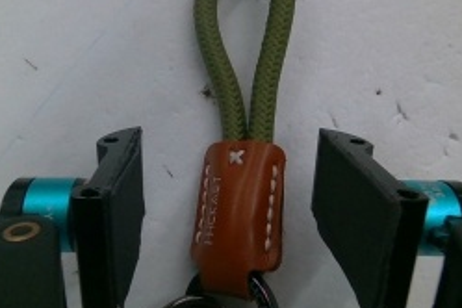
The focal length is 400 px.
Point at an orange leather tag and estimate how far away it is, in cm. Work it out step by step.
Position in the image: (236, 242)
Opposite edges: (234, 295), (240, 141)
Apparent span = √((240 − 234)² + (295 − 141)²) = 154 px
Real span ≈ 3.9 cm
Distance from the camera = focal length × real span / apparent span = 400 × 3.9 / 154 = 10.1 cm
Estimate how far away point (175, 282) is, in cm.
11.2
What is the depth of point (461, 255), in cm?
6.2
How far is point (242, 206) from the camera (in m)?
0.101
